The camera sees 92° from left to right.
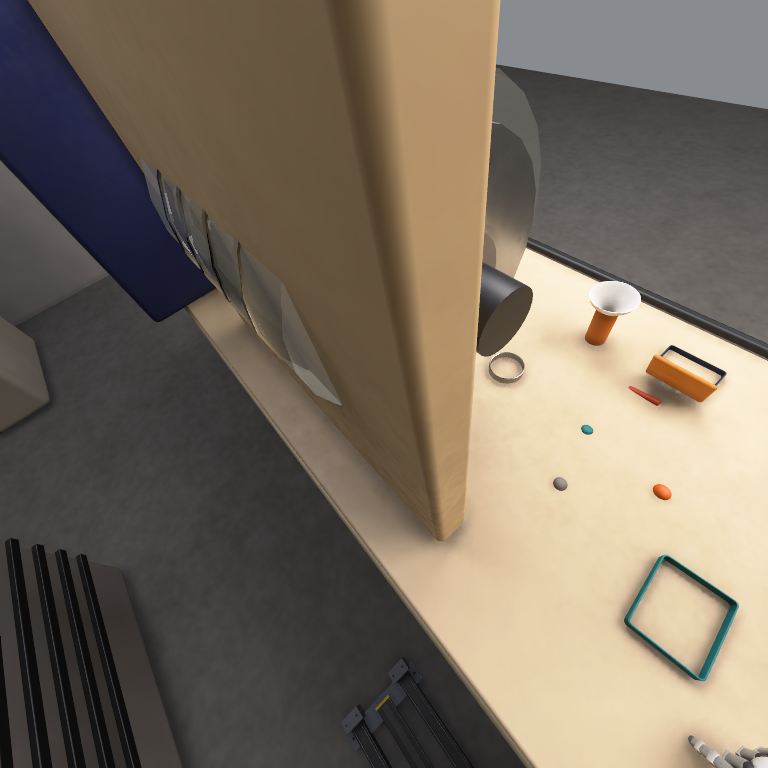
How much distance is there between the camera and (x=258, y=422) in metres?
2.07

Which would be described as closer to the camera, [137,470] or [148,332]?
[137,470]

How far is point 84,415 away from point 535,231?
3214 millimetres

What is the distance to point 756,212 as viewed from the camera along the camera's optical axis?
2369 mm

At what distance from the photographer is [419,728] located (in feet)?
4.12

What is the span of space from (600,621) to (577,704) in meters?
0.14

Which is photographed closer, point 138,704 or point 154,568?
point 138,704

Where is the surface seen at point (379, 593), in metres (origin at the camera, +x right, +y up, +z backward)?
(-0.018, -0.850, -1.503)

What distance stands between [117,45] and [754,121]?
4464mm

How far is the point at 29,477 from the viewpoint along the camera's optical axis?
6.927ft

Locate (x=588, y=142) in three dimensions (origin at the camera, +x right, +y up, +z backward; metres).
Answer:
(1.739, 2.053, -3.151)

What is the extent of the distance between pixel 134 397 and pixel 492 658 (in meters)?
2.46

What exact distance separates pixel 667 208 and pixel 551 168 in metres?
0.94

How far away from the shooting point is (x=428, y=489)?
50.6cm

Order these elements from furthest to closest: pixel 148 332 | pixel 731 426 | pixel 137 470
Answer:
pixel 148 332 > pixel 137 470 > pixel 731 426

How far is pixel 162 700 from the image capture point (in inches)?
55.15

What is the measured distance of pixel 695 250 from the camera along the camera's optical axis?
7.449 feet

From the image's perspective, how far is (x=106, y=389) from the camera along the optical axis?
7.907 feet

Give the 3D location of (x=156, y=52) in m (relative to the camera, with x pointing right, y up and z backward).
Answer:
(-0.170, 0.248, -0.277)

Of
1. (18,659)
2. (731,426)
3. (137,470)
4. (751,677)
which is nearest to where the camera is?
(751,677)

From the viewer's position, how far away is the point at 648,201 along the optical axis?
8.521ft

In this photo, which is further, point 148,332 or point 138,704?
point 148,332

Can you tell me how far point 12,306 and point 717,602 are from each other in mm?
4266
